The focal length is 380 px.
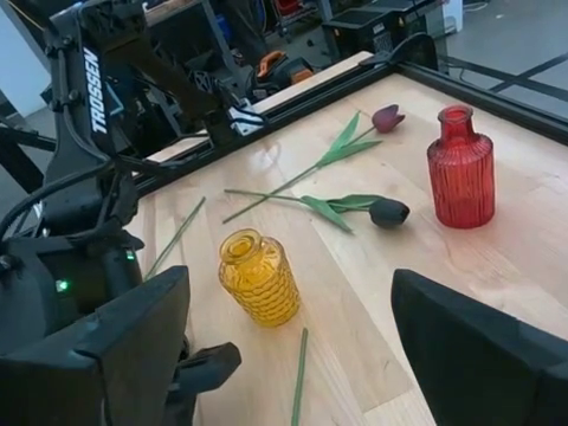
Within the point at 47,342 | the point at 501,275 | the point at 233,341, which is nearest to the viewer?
the point at 47,342

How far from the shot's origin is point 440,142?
0.391 m

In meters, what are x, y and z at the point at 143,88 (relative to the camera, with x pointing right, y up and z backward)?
(-1.024, 0.909, -2.722)

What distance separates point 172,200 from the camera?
27.60 inches

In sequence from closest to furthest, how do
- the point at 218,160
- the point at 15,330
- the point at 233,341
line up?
1. the point at 15,330
2. the point at 233,341
3. the point at 218,160

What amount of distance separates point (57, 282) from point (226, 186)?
43.4 cm

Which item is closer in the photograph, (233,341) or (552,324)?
(552,324)

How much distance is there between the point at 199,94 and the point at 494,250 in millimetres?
506

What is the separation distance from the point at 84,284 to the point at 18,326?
48 mm

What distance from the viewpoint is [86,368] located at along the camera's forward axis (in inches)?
2.04

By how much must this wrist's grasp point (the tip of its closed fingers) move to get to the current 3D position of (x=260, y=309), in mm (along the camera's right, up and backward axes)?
(-27, -79, -278)

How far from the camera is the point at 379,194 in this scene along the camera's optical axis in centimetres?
51.5

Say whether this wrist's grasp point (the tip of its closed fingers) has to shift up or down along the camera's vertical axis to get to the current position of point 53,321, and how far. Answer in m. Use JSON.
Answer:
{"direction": "down", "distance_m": 0.049}

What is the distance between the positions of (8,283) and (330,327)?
11.09 inches

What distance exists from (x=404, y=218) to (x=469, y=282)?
0.316ft

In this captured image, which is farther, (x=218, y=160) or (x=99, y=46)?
(x=218, y=160)

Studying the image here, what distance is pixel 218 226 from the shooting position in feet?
1.931

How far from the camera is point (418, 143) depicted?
1.873 ft

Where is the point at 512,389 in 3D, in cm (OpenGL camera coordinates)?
(3.8, -2.9, -6.6)

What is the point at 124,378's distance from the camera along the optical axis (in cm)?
6.3

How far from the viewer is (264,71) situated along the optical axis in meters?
1.931

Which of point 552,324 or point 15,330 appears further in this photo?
point 552,324

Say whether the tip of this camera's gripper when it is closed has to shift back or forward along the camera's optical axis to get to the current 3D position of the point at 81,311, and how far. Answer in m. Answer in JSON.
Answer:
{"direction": "forward", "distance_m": 0.145}

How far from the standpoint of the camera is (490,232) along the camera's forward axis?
41.1cm

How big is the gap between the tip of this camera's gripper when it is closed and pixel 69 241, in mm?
235

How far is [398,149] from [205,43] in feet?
10.049

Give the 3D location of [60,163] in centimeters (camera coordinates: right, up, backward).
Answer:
(-20.2, 4.4, -33.1)
